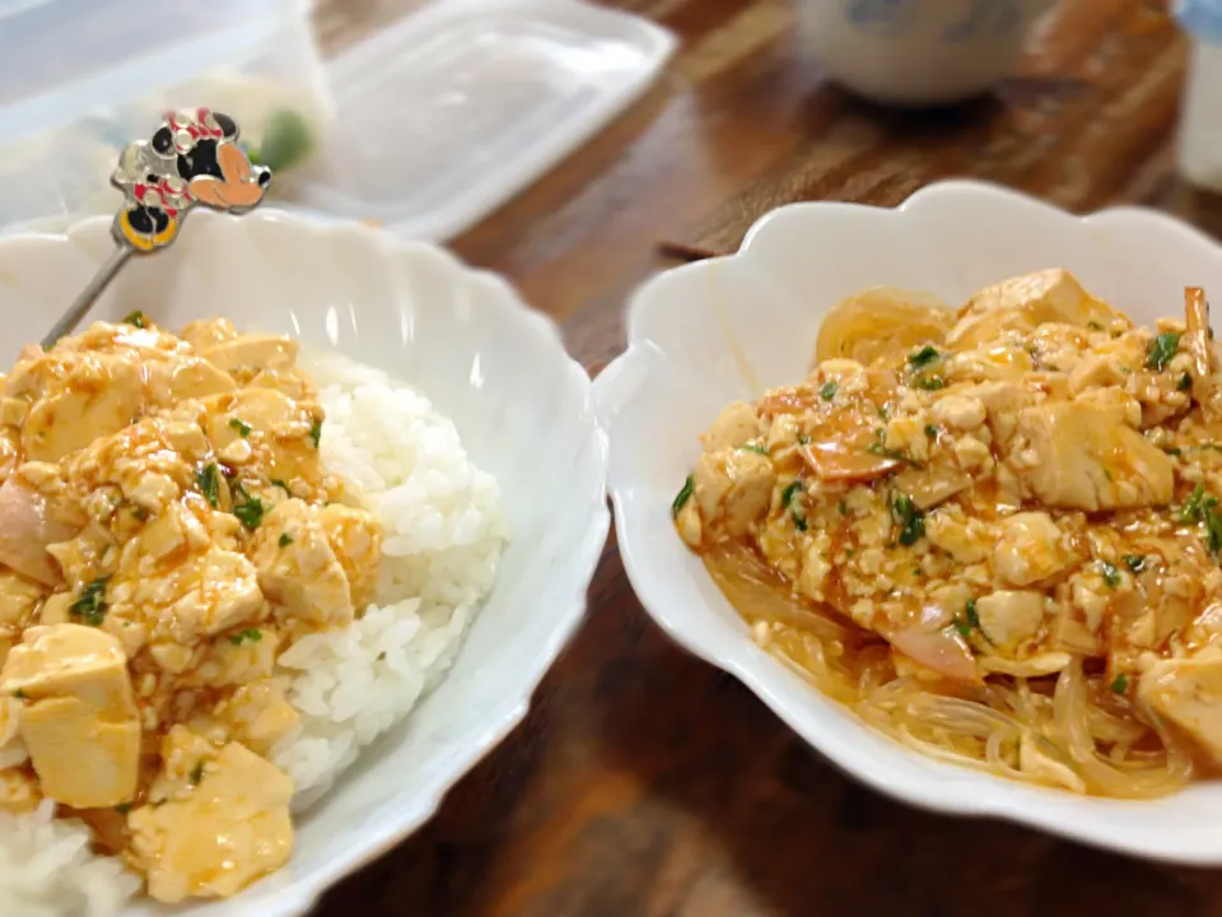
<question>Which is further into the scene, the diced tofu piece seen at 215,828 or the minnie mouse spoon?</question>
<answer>minnie mouse spoon</answer>
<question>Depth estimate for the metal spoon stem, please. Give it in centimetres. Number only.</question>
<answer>31.2</answer>
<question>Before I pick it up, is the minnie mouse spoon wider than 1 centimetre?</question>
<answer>yes</answer>
